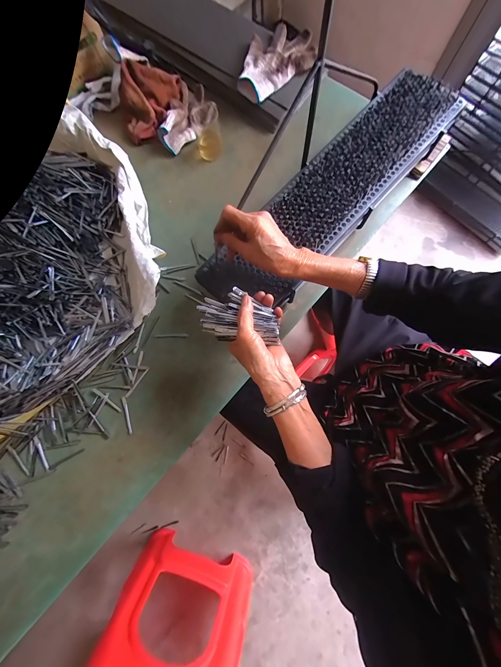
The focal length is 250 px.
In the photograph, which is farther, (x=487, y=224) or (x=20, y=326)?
(x=487, y=224)

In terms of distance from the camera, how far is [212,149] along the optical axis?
56.5cm

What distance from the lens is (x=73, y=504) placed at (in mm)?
434

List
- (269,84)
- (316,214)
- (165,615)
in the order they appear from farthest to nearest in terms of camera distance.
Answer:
(165,615) → (269,84) → (316,214)

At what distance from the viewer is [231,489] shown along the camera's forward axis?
3.167ft

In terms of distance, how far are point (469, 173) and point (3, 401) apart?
6.146 ft

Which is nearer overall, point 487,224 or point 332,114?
point 332,114

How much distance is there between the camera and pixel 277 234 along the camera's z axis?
1.182 feet

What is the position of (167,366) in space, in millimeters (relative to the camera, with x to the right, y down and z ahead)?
(-155, 62, 473)

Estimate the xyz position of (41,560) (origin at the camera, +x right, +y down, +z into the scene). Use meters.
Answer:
(-0.349, 0.379, 0.421)

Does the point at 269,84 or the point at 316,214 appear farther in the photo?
the point at 269,84

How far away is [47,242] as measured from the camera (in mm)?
505

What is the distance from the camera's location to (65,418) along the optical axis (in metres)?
0.465

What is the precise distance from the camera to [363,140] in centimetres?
46.8

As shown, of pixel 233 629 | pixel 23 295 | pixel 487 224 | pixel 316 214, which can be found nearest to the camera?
pixel 316 214

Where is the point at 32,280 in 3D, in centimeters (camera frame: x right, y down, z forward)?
(-42.8, -10.4, 49.5)

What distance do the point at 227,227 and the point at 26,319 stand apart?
434mm

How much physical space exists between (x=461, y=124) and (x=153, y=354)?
163.3cm

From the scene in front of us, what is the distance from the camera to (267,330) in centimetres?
35.6

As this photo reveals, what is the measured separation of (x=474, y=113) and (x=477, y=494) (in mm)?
1615

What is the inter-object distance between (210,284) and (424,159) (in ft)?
1.772

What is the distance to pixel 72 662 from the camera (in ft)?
2.833

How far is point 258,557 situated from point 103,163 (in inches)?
51.54
